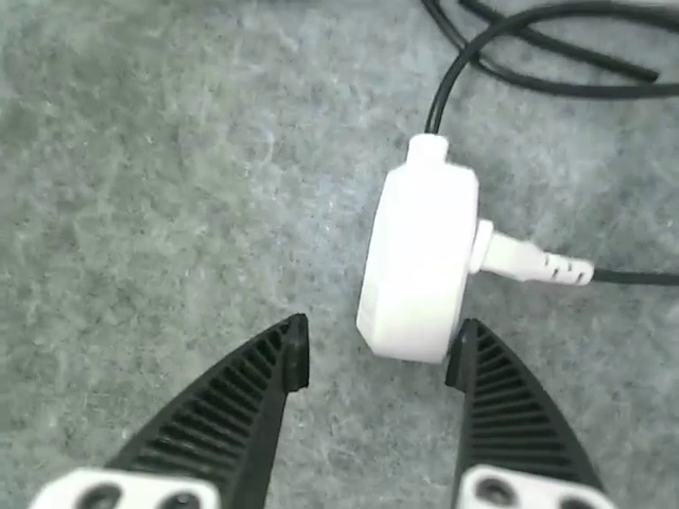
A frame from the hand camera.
How long is the white outlet block at (419, 266) in actual size? [mm] Return JSON. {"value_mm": 60}
How far is the plug at (525, 258) from where the picture was taken? [mm] Return JSON. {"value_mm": 128}
Give your best guess for how wide the white outlet block at (419, 266) is. [mm] Return JSON. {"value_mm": 26}
How far from the white outlet block at (419, 266) is the plug at (525, 258)? [mm] Return JSON. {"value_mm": 31}
